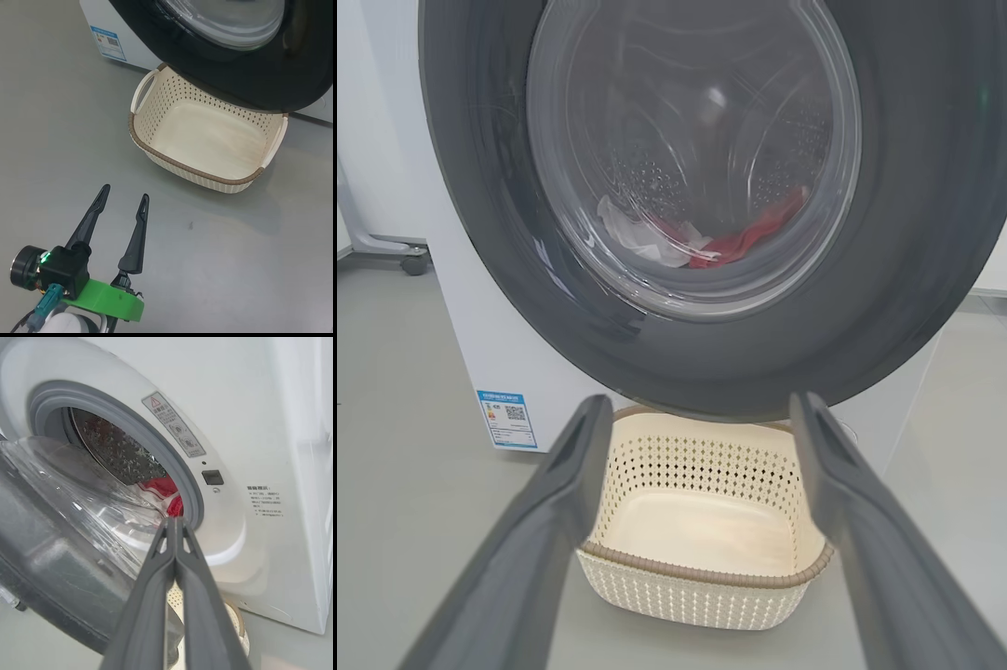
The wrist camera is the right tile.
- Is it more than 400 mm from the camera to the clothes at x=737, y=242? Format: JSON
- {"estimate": true}
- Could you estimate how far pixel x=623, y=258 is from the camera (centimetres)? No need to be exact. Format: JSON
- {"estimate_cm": 52}
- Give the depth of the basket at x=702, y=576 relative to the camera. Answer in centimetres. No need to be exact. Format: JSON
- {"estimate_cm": 39}
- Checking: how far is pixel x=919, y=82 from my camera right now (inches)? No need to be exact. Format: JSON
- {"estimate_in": 13}
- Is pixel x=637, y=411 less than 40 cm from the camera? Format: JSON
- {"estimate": false}
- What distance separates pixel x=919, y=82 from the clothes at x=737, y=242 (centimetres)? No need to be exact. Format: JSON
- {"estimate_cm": 23}
